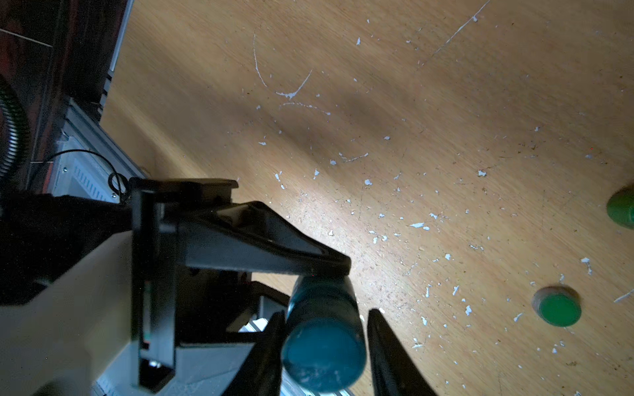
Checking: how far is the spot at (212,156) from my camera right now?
34.1 cm.
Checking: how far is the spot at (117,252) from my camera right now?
9.8 cm.
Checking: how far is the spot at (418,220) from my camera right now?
25.6 cm.
